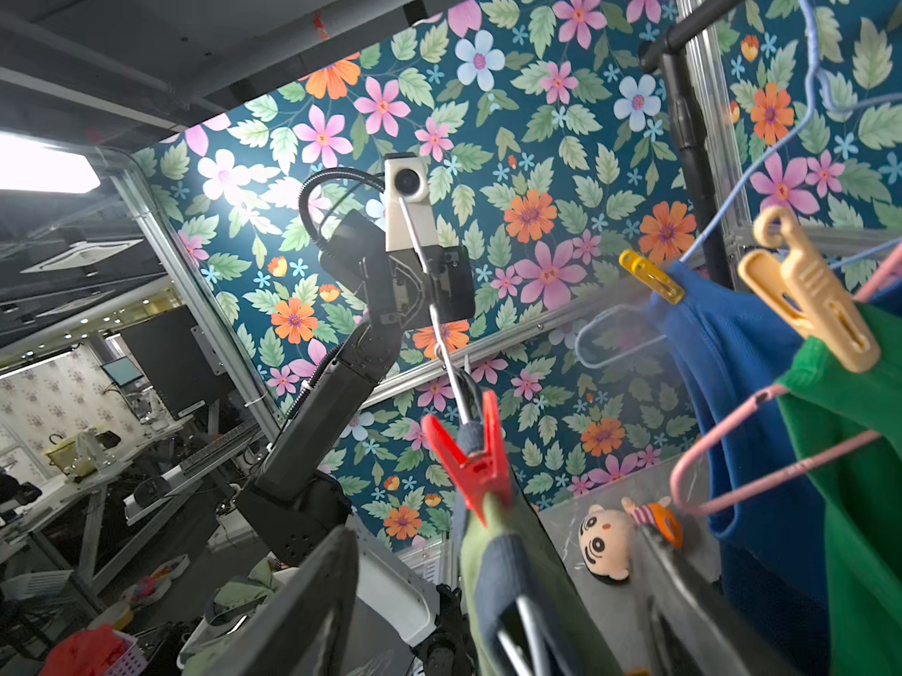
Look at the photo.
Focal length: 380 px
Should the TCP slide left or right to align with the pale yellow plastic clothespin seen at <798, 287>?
Right

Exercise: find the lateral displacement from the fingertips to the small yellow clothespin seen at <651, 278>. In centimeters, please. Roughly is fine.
12 cm right

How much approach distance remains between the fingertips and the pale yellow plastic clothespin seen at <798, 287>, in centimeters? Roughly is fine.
Around 7 cm

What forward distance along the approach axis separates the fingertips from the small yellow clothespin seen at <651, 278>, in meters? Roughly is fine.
Around 0.19 m

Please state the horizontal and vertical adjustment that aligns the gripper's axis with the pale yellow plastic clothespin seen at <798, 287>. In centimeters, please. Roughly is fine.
11 cm right / 4 cm up

